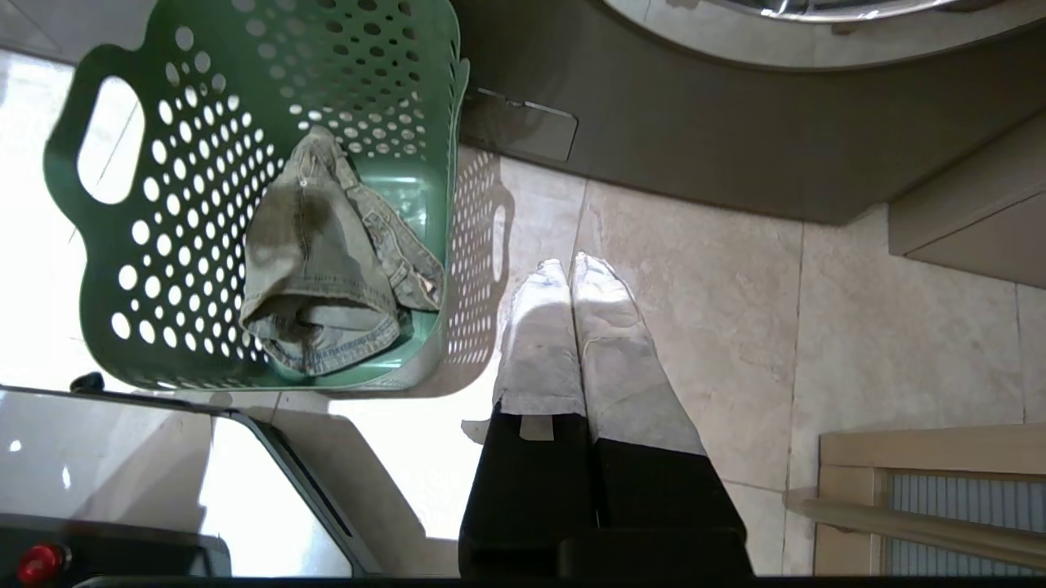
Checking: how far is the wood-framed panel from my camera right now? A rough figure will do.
In this image, the depth of the wood-framed panel is roughly 50 centimetres.
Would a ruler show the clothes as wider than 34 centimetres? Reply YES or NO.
NO
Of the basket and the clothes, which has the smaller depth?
Depth-wise, of the basket and the clothes, the nearer is the basket.
